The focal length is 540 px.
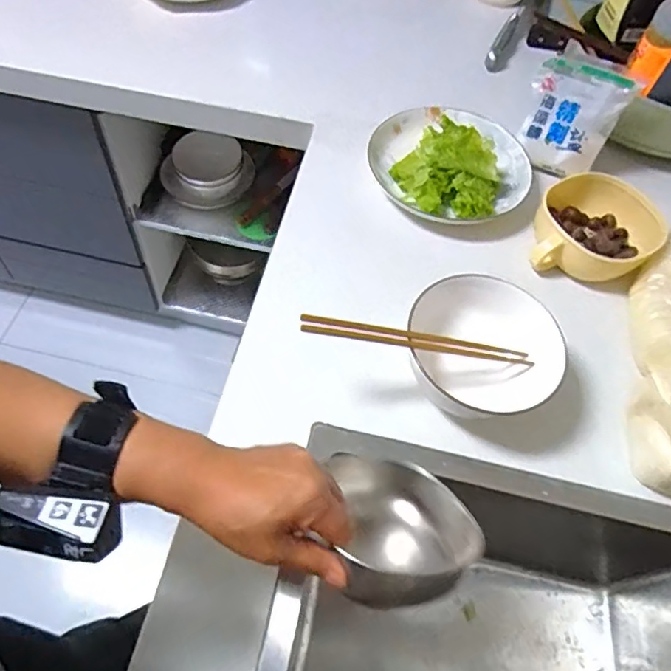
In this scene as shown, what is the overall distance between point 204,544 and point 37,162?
0.82m

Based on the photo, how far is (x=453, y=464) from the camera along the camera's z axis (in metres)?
0.50

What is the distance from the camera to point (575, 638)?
632 mm

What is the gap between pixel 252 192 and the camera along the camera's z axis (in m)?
1.07

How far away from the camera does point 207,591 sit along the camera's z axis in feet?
1.40

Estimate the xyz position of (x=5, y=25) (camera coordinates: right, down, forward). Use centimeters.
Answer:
(-66.2, -62.2, 100.8)

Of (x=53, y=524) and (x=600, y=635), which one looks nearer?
(x=53, y=524)

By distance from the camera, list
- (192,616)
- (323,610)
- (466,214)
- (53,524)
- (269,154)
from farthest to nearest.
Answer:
(269,154)
(323,610)
(466,214)
(192,616)
(53,524)

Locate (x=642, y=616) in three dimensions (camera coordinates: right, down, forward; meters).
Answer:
(0.322, 0.295, 0.605)

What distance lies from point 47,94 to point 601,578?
0.96m

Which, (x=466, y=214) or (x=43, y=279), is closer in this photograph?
(x=466, y=214)

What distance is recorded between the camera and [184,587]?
425mm

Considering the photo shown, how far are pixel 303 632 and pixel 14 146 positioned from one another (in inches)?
36.02

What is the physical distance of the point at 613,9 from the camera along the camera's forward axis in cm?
70.9

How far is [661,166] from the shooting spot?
0.74 meters

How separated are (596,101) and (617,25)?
0.534ft

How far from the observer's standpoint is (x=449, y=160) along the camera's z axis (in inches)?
24.50

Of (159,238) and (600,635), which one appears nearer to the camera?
(600,635)

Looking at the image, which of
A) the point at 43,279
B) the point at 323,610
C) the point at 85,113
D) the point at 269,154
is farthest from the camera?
the point at 43,279

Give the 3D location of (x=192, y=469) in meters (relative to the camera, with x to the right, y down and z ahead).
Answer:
(-0.087, 0.080, 0.322)

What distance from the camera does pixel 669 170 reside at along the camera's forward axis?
2.424 feet

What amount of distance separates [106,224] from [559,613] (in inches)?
39.20

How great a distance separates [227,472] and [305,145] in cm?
53.7
